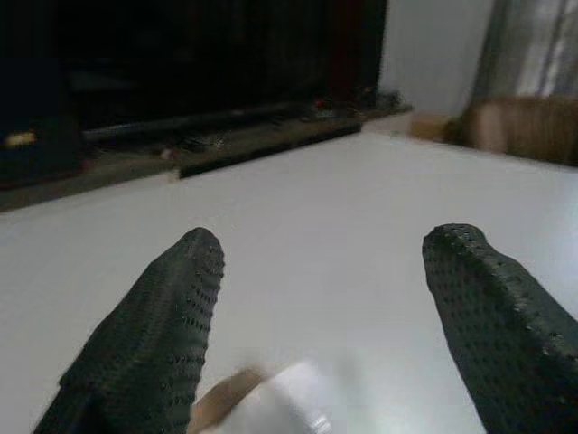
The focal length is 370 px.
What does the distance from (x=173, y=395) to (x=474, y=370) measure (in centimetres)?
5.9

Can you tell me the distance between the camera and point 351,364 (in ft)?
0.839

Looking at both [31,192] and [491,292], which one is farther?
[31,192]

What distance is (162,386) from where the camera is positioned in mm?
61

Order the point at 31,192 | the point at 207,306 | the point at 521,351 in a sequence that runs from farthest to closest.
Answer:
the point at 31,192 → the point at 207,306 → the point at 521,351

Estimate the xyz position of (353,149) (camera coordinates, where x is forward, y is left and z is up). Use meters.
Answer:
(0.863, -0.142, 0.160)

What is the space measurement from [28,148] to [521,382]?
1.002 metres

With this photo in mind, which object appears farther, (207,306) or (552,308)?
(207,306)

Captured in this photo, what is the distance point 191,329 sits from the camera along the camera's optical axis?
73 millimetres

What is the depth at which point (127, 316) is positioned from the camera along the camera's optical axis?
6.4 centimetres

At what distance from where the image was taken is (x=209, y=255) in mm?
90

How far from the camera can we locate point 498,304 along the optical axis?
6.7 centimetres

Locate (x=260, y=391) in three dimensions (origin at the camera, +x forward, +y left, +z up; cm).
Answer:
(21.1, 1.9, -10.2)

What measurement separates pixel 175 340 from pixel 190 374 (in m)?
0.011

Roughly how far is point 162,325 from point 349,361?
0.223 metres

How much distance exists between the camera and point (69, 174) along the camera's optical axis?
0.873 m

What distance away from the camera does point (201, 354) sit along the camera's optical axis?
0.080m
